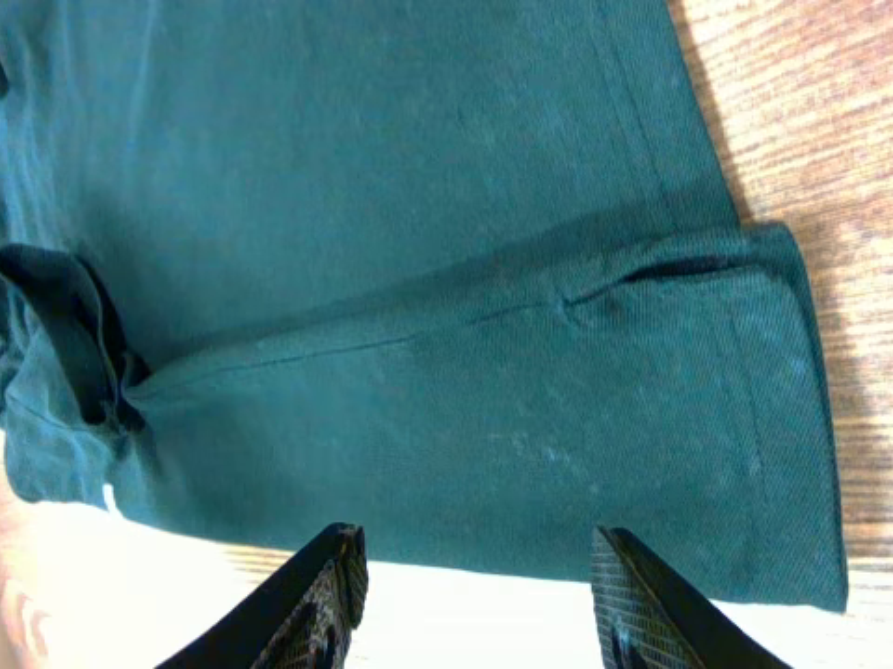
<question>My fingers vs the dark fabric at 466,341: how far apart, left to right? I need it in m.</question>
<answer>Left by 0.005 metres.</answer>
